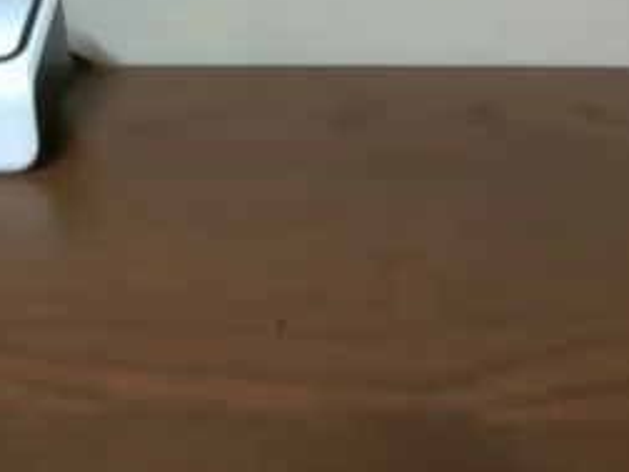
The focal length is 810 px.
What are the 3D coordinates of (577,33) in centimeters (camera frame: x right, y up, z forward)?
(19.6, 15.1, 59.6)

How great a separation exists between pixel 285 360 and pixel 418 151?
0.202m

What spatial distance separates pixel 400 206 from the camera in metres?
0.454

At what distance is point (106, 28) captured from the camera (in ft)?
1.979

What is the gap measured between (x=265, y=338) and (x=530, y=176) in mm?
204

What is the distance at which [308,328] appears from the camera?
1.218 feet

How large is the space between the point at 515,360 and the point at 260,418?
11.2cm

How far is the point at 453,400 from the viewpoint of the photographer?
33.3 cm

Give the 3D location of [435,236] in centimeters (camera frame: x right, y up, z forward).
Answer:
(6.4, 0.1, 42.8)

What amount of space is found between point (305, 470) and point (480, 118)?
31.1 cm

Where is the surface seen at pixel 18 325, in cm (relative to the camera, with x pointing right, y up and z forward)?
(-13.6, -4.1, 37.2)

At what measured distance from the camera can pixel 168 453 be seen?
12.29 inches

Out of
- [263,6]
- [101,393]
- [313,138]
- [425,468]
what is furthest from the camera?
[263,6]

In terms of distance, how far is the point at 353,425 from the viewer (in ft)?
1.062

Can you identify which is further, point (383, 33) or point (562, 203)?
point (383, 33)

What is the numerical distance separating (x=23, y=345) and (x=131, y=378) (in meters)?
0.056

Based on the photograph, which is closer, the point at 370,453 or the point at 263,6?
the point at 370,453

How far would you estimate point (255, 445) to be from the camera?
0.316m

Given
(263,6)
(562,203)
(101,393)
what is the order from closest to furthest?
(101,393)
(562,203)
(263,6)

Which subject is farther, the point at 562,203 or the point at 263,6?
the point at 263,6

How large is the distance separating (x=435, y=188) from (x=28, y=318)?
232 millimetres

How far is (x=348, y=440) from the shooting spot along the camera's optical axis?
0.318 meters

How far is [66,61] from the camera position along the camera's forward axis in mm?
559
